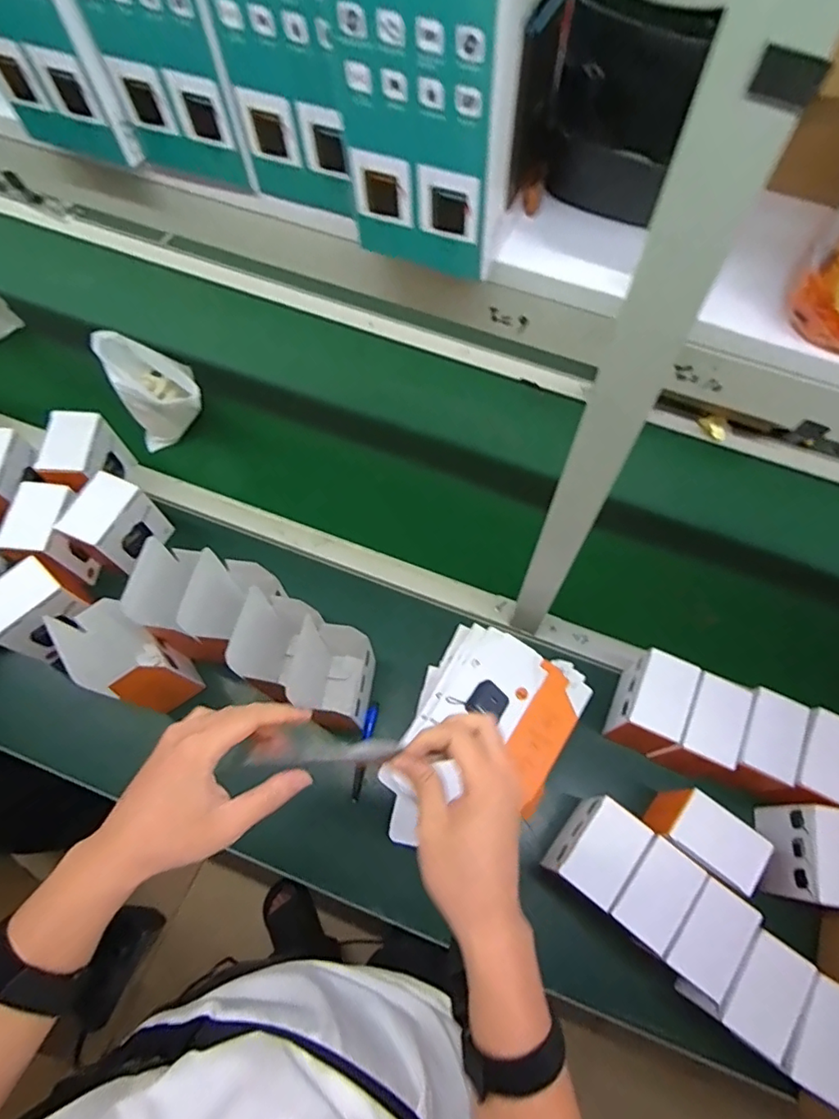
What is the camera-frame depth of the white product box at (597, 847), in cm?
62.8
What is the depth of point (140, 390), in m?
0.773
